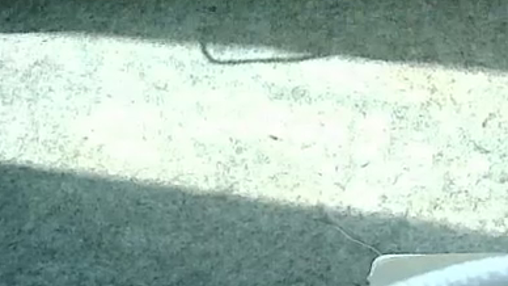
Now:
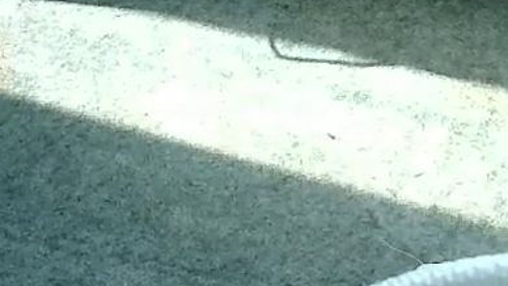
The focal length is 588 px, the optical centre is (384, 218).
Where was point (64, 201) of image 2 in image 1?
[16, 236]
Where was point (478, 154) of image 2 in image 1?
[422, 136]
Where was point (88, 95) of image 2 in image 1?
[25, 126]
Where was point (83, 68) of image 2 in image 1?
[17, 100]
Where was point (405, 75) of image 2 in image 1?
[341, 64]
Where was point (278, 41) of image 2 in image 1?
[209, 45]
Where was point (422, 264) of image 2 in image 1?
[379, 254]
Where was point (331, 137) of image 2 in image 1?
[274, 138]
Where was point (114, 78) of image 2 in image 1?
[49, 104]
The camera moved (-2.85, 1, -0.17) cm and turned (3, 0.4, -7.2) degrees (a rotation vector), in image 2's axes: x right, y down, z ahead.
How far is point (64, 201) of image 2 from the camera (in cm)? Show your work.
In image 1: (16, 236)
Lens distortion: small
With the camera's turn undone = (16, 236) rotated by (-3, -0.4, 7.2) degrees = (9, 220)
Parallax in x = 9 - 64 = -55 px
Pixels from centre = 9 - 384 = -375 px
Depth = (focal length × move right - pixels from centre × move ahead) / parallax = (588 × (-2.85) - (-375) × (-0.17)) / (-55) = (-1675.8 - 63.75) / (-55) = -1739.55 / (-55) = 31.6 cm
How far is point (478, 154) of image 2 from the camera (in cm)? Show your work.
In image 1: (422, 136)
Lens distortion: small
With the camera's turn undone = (422, 136) rotated by (-3, -0.4, 7.2) degrees = (426, 172)
Parallax in x = 426 - 478 = -52 px
Pixels from centre = 426 - 384 = 42 px
Depth = (focal length × move right - pixels from centre × move ahead) / parallax = (588 × (-2.85) - 42 × (-0.17)) / (-52) = (-1675.8 - (-7.14)) / (-52) = -1668.66 / (-52) = 32.1 cm
